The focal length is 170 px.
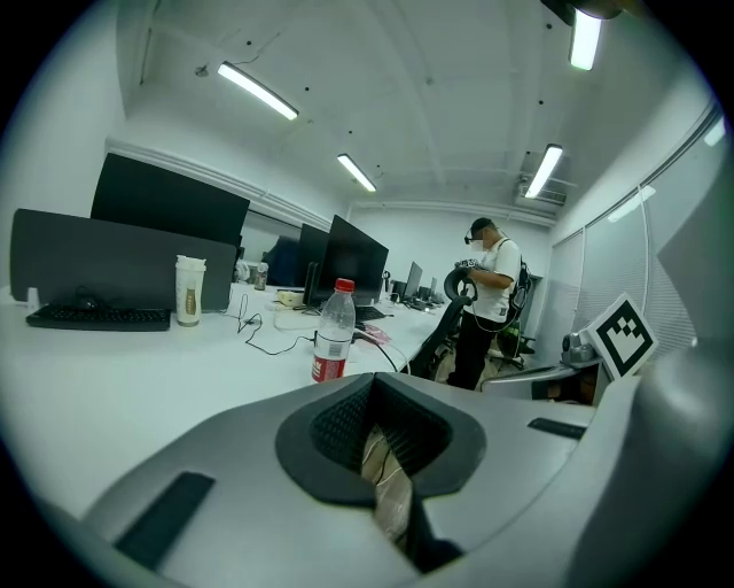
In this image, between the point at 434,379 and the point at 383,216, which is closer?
the point at 434,379

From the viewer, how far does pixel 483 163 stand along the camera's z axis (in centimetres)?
232.7

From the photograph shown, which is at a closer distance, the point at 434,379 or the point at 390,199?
the point at 434,379

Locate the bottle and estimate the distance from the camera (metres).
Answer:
(334, 333), 0.288 metres

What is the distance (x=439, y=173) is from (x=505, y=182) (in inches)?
52.28

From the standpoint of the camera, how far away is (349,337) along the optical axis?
0.30m

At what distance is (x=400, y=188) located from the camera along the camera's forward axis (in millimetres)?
3785

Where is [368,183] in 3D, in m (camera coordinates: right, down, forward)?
(-0.047, -2.163, 3.024)

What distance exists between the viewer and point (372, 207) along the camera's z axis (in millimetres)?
4132

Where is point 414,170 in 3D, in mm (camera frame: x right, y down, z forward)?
(892, -2549, 3061)

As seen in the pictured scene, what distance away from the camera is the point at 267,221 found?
9.723ft

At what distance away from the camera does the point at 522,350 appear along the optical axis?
7.067 feet

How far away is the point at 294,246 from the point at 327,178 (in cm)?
298.1

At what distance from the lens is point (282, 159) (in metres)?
2.50

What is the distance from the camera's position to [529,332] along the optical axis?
8.852 feet

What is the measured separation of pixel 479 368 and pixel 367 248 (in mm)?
1323

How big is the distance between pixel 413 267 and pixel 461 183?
291.3 centimetres

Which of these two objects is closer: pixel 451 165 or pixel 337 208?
pixel 451 165
